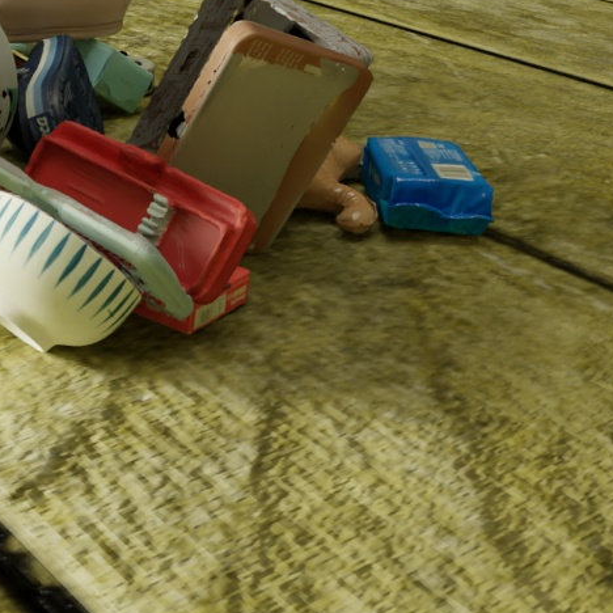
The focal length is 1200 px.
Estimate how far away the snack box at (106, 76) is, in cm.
130.9
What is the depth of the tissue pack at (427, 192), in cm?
105.6
